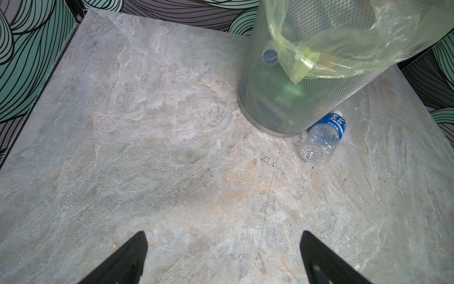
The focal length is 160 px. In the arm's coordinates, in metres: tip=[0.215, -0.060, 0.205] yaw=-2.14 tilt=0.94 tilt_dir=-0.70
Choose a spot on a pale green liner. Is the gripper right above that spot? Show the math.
Pale green liner: pixel (326, 46)
Going straight down, the gripper lands at: (201, 234)
Error right in the picture ≈ 0.121 m
Error up in the picture ≈ 0.178 m
Picture right, in the arm's axes = (cos(yaw), sin(yaw)) = (cos(-2.14), sin(-2.14)) = (-0.539, -0.842)
Picture up, in the arm's axes = (-sin(yaw), cos(yaw)) = (0.842, -0.539)
Move = error right * picture right + error up * picture up = 0.121 * (-0.539, -0.842) + 0.178 * (0.842, -0.539) = (0.085, -0.198) m
New position = tip + move = (0.215, -0.060) + (0.085, -0.198) = (0.300, -0.258) m
Distance to move = sqrt(0.085^2 + (-0.198)^2) = 0.215 m
Lined up (within 0.02 m)? 0.215 >= 0.02, so no
